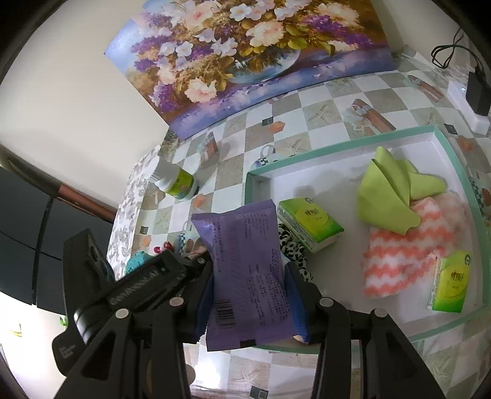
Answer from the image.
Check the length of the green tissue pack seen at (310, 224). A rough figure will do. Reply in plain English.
The actual length of the green tissue pack seen at (310, 224) is close to 3 in.

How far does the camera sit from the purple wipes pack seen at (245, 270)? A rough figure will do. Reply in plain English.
The distance from the camera to the purple wipes pack seen at (245, 270) is 4 in.

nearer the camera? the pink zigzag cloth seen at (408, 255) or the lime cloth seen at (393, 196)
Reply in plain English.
Of the two, the pink zigzag cloth seen at (408, 255) and the lime cloth seen at (393, 196), the one nearest the camera is the pink zigzag cloth.

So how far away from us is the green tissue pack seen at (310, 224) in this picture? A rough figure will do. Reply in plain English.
As far as I can tell, the green tissue pack seen at (310, 224) is 7 in from the camera.

